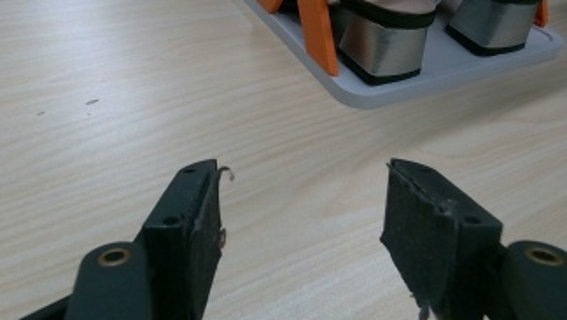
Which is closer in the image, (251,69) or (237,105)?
(237,105)

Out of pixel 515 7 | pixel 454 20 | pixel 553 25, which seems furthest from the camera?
pixel 553 25

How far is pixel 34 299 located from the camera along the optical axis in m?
0.17

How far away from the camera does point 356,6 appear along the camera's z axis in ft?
0.87

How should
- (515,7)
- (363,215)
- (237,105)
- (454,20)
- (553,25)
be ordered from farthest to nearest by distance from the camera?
(553,25), (454,20), (515,7), (237,105), (363,215)

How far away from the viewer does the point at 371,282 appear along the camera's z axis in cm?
18.5

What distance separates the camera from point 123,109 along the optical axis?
25.9 cm

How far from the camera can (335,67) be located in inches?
11.08

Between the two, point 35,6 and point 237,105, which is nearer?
point 237,105

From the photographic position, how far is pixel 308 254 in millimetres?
193

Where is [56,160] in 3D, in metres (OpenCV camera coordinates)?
(-0.136, 0.000, 0.222)

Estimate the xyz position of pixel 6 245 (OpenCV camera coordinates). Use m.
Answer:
(-0.137, 0.042, 0.182)

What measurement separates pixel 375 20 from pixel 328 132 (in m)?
0.08

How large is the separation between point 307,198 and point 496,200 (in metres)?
0.11

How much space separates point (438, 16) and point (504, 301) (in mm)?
354

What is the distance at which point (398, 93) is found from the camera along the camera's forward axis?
28.0 cm

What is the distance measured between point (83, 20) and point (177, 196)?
0.33m

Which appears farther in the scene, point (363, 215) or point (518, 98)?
point (518, 98)

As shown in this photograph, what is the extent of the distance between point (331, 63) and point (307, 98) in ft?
0.10

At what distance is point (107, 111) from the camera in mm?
256

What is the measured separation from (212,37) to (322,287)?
9.53 inches

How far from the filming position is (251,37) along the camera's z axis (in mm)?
338

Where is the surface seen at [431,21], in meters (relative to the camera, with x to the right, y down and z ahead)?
(0.099, -0.093, 0.256)
